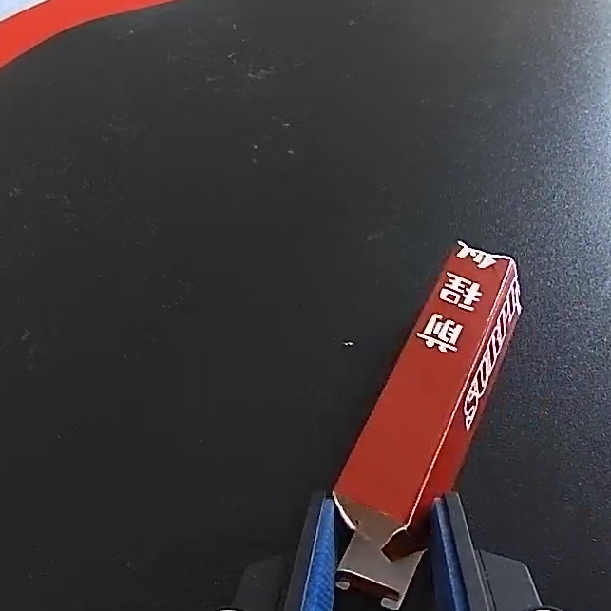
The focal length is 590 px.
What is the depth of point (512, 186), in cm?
18.9
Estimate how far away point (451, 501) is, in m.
0.113
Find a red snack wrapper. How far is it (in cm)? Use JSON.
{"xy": [412, 447], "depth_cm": 12.1}
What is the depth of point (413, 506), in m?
0.114
